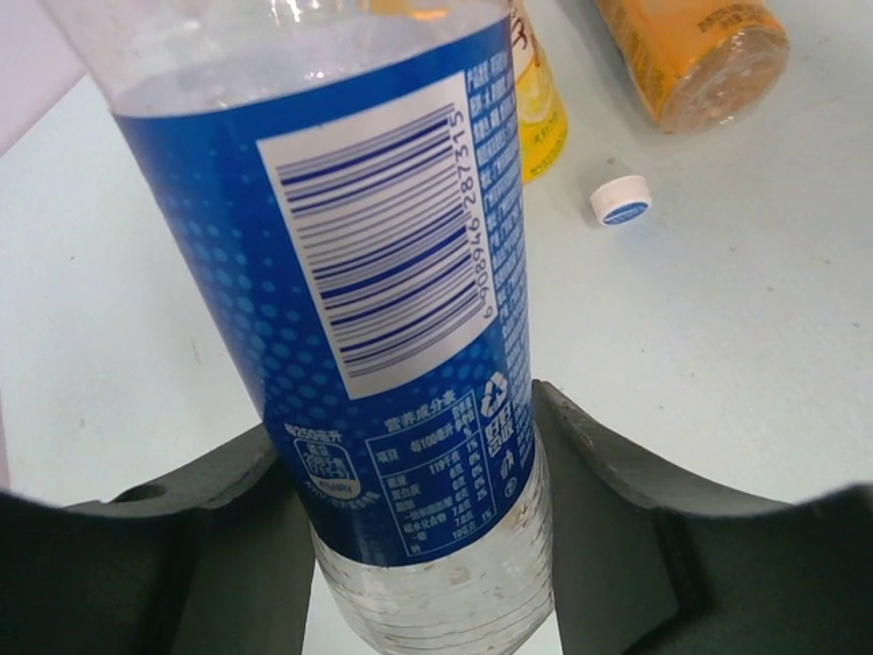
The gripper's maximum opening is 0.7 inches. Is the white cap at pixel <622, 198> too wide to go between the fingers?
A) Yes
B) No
A) Yes
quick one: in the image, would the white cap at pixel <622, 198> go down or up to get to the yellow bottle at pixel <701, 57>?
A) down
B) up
B) up
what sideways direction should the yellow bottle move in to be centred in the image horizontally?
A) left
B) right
A) left
